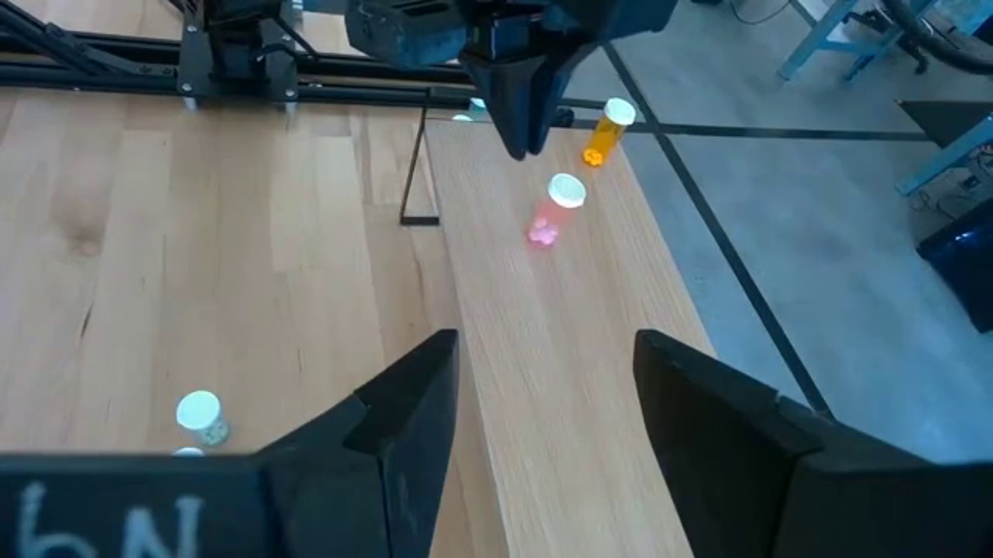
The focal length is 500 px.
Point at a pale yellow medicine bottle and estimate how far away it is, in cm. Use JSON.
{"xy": [618, 110], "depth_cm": 43.3}
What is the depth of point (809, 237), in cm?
218.1
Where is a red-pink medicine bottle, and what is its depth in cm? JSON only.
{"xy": [567, 191], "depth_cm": 36.0}
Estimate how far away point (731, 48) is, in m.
3.015
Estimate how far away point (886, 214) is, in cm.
245.3
